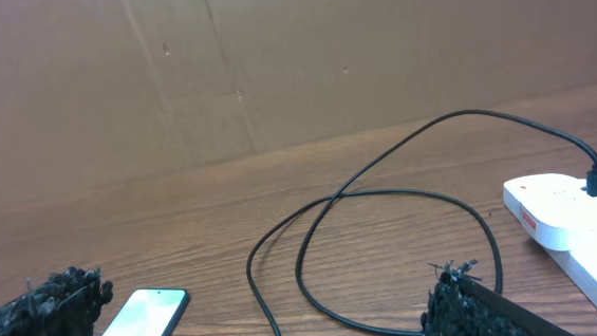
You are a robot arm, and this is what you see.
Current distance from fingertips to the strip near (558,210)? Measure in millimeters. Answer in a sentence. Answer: The gap between the jaw tips and the strip near (558,210) is about 273 mm.
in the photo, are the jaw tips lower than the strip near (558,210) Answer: Yes.
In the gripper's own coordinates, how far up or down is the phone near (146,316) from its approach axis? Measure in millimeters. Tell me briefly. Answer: The gripper should go 218 mm down.
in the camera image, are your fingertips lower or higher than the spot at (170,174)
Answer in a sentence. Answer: In the camera image, the fingertips appear lower than the spot at (170,174).
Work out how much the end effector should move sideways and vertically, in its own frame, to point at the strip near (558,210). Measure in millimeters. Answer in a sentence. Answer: It's 218 mm right and 70 mm down in the gripper's frame.
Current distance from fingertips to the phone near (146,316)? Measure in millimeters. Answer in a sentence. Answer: The gap between the jaw tips and the phone near (146,316) is about 309 mm.
